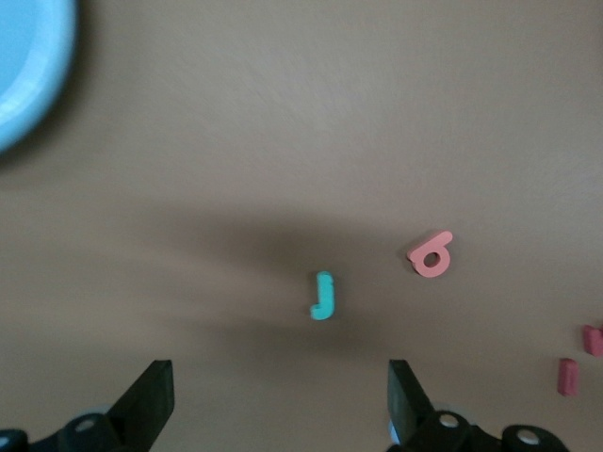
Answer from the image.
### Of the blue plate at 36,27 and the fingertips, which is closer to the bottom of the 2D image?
The fingertips are nearer the bottom of the 2D image than the blue plate at 36,27.

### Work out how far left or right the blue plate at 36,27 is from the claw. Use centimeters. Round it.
About 14 cm to the left.

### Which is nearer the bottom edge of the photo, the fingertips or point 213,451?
Point 213,451 is closer to the bottom edge than the fingertips.

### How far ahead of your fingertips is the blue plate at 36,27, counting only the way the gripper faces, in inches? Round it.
Approx. 2 in.

